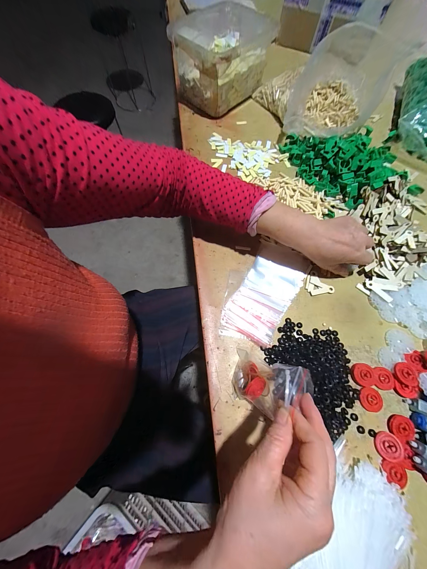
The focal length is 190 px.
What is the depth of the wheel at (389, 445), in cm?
26.3
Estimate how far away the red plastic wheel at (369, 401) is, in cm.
28.6
